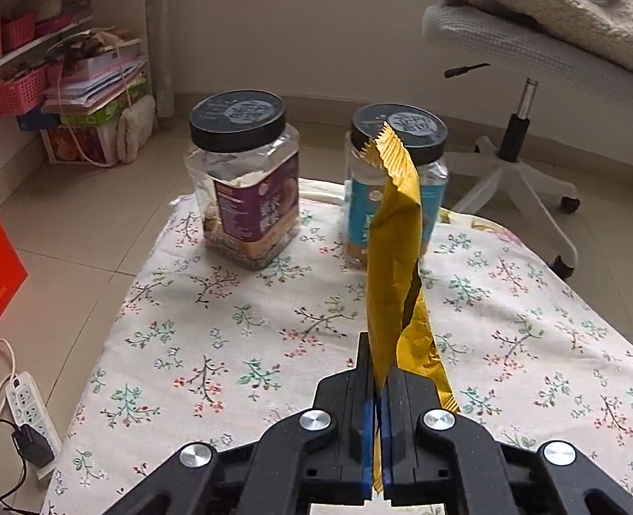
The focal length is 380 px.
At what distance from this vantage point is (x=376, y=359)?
0.313 ft

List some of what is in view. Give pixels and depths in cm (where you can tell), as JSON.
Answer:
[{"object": "yellow snack wrapper", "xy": [397, 268], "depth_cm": 8.8}, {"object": "floral-cloth table", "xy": [235, 337], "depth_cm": 36.5}, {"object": "power strip", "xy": [31, 411]}, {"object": "office chair", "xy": [558, 46], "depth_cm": 43.9}]

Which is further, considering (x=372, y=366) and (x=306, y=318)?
(x=306, y=318)

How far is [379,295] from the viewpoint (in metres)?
0.091

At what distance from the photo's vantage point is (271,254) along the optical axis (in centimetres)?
42.7

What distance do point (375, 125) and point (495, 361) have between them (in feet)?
0.861

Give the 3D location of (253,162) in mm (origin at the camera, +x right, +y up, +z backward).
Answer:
(-59, 86, -340)

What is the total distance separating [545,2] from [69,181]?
1.307 meters

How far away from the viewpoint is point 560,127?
3.604ft

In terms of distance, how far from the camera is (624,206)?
1021mm

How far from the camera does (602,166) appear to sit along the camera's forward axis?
1126 mm

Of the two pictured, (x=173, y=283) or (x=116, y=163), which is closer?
(x=173, y=283)

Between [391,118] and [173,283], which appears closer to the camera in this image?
[391,118]

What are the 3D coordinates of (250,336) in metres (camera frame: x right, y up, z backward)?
(-0.065, -0.077, -0.366)

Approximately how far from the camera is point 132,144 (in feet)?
3.499

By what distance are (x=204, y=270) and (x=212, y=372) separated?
0.419ft

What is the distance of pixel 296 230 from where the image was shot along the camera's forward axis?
1.503 ft

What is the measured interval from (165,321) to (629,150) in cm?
158.7
